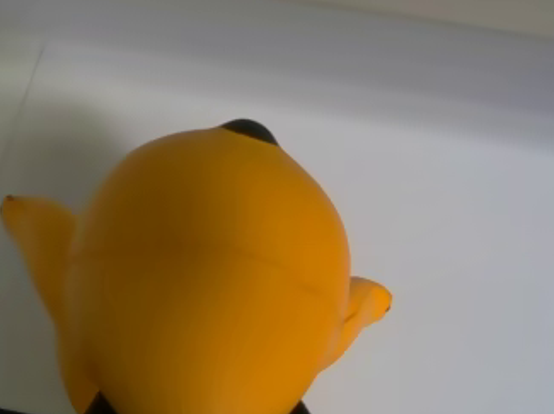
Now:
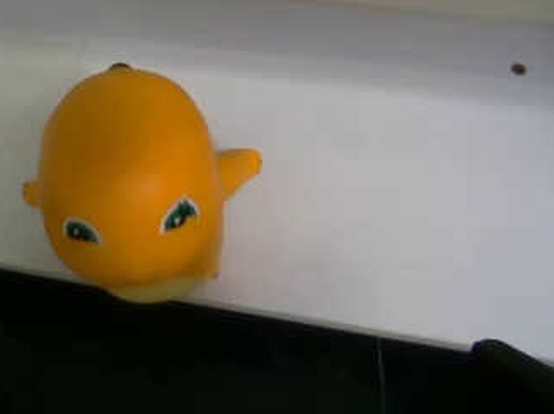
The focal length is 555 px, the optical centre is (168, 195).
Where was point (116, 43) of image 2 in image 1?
[87, 50]
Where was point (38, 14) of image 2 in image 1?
out of view
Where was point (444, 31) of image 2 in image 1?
[523, 59]
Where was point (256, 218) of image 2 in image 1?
hidden
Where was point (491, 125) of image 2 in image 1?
out of view
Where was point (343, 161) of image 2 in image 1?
[411, 234]
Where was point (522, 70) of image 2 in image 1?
out of view
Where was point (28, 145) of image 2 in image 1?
out of view
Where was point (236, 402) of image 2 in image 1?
out of view
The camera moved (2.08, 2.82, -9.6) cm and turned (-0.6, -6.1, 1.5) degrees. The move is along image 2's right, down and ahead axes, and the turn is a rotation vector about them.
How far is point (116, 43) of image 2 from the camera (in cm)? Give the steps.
In image 1: (87, 50)
Lens distortion: small
Without the rotation = (87, 50) rotated by (0.6, 6.1, -1.5) degrees = (143, 47)
Parallax in x = 143 - 116 = 27 px
Pixels from centre = 143 - 168 = -25 px
Depth = (focal length * move right - pixels from centre * move ahead) / parallax = (555 * 2.08 - (-25) * (-9.6)) / 27 = (1154.4 - 240) / 27 = 914.4 / 27 = 33.9 cm
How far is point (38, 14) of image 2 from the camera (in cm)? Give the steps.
In image 1: out of view, so can't triangulate
Estimated depth ~ 35.9 cm
